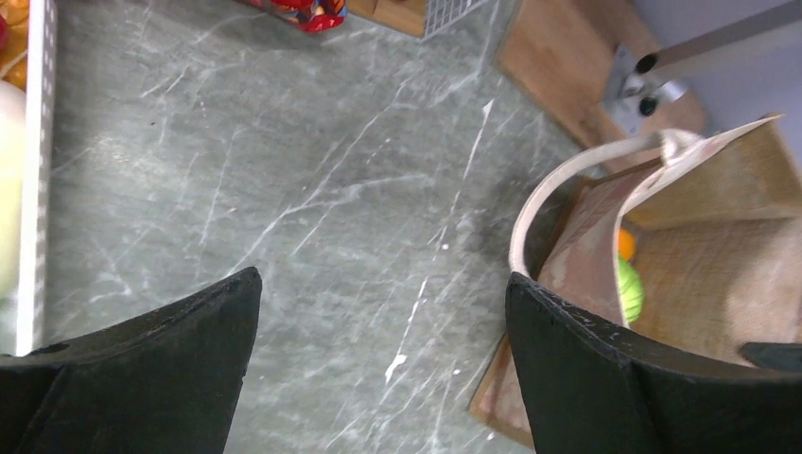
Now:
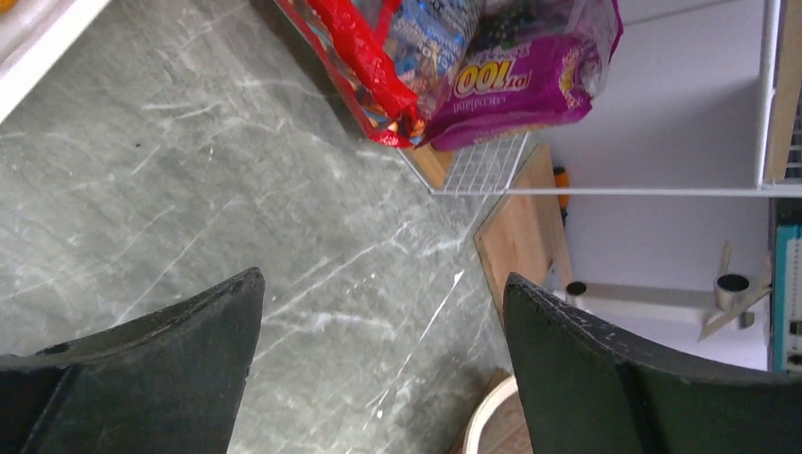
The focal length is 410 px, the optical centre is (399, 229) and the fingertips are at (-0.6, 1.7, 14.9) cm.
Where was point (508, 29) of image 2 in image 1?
out of view
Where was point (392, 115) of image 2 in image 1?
[299, 6]
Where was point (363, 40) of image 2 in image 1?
out of view
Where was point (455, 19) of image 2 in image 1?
out of view
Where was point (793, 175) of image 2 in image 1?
out of view
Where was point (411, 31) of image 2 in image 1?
out of view
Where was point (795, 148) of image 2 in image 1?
out of view
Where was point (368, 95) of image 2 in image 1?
[269, 3]
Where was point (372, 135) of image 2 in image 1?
[306, 28]
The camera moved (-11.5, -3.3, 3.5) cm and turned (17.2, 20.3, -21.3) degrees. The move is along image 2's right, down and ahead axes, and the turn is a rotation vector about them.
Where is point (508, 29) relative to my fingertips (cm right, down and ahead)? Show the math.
Match in image 1: out of view, so can't triangulate
Depth by eye ≈ 31.1 cm
Right of the camera = (x − centre x) × depth ÷ focal length = (508 − 399) × 31.1 ÷ 410 = 8.3 cm
Down from the camera = (y − centre y) × depth ÷ focal length = (29 − 229) × 31.1 ÷ 410 = -15.2 cm
Offset = (right, down, depth) − fingertips = (8.3, -15.2, 31.1) − (-0.6, 1.7, 14.9) = (8.9, -16.9, 16.2) cm
Is that point where the fingertips would close? no
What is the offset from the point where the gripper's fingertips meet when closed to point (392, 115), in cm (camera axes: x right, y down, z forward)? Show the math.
Match in image 1: (299, 6)
Lens distortion: small
Corrected for the turn = (299, 6) rotated by (-17.2, -20.3, 21.3) degrees = (222, 83)
Parallax in x = 222 − 392 = -170 px
Pixels from centre = 222 − 399 = -177 px
Depth = (focal length × move right − pixels from centre × move ahead) ÷ parallax = (410 × (-11.5) − (-177) × 3.5) ÷ (-170) = (-4715 − (-619.5)) ÷ (-170) = -4095.5 ÷ (-170) = 24.1 cm
Right of the camera = (x − centre x) × depth ÷ focal length = (392 − 399) × 24.1 ÷ 410 = -0.4 cm
Down from the camera = (y − centre y) × depth ÷ focal length = (115 − 229) × 24.1 ÷ 410 = -6.7 cm
Offset = (right, down, depth) − fingertips = (-0.4, -6.7, 24.1) − (-0.6, 1.7, 14.9) = (0.2, -8.4, 9.2) cm
Is that point where the fingertips would close? no
